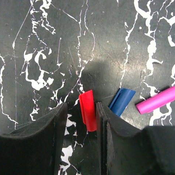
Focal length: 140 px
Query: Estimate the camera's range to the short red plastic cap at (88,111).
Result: The short red plastic cap at (88,111) lies at roughly 14.4 centimeters from the camera.
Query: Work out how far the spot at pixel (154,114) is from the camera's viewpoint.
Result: The camera is separated from the spot at pixel (154,114) by 15.0 centimeters.
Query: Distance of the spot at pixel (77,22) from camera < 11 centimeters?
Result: no
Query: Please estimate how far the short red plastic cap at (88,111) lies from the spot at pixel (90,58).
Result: The straight-line distance between the short red plastic cap at (88,111) and the spot at pixel (90,58) is 5.4 centimeters.
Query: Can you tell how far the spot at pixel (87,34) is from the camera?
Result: From where the picture was taken, the spot at pixel (87,34) is about 14.5 centimeters away.
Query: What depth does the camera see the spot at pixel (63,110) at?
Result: Looking through the camera, the spot at pixel (63,110) is about 11.7 centimeters away.
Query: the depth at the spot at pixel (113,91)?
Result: The spot at pixel (113,91) sits 15.0 centimeters from the camera.
